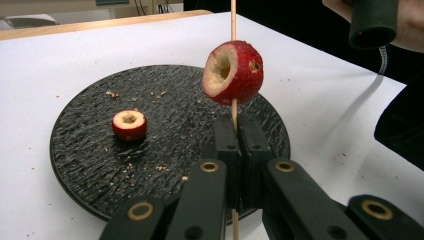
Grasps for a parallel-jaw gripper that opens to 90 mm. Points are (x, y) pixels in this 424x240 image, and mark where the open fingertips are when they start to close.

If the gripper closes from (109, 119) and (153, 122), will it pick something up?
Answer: Yes

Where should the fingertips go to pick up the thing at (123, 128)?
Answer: [[99, 131], [158, 128]]

